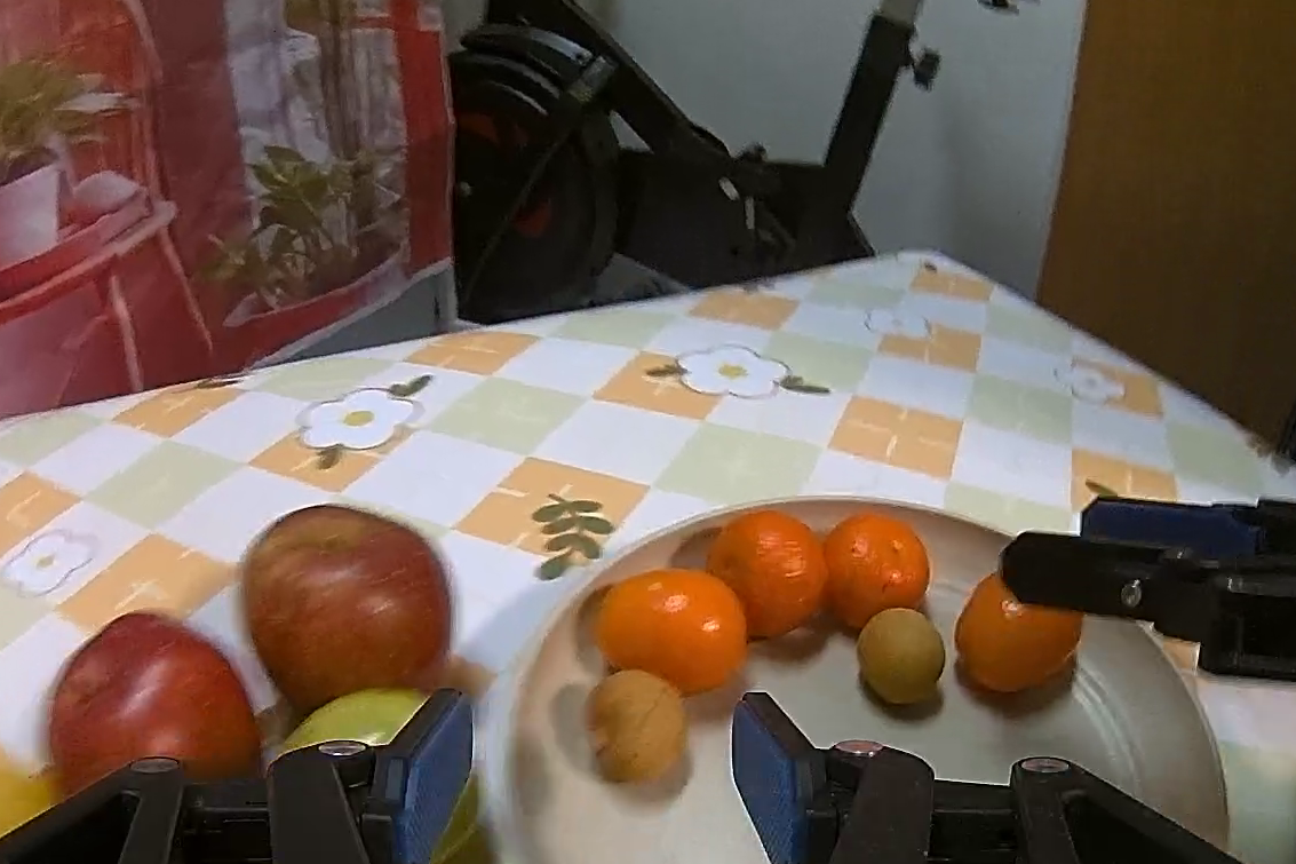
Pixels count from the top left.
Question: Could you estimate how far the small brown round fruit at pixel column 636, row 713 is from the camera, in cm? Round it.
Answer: 21 cm from the camera.

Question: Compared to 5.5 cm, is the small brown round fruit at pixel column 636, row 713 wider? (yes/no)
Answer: no

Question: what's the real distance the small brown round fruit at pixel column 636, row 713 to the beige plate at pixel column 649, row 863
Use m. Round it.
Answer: The distance is about 0.04 m.

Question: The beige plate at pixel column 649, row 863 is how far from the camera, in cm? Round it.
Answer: Depth: 20 cm.

